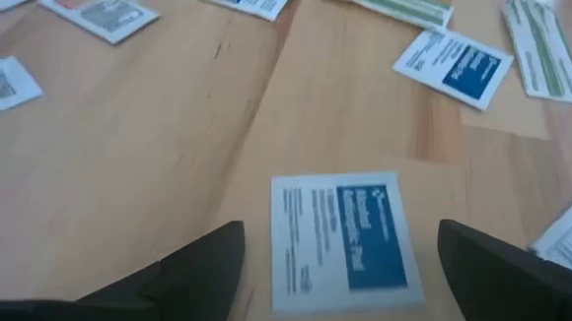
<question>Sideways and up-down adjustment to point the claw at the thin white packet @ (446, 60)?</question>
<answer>right 6.1 cm, up 5.6 cm</answer>
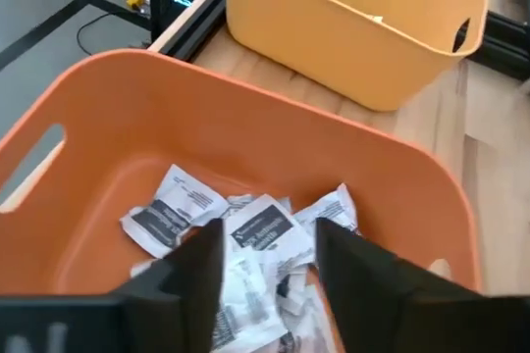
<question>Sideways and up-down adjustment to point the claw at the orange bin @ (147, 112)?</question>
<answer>left 6.7 cm, up 2.9 cm</answer>
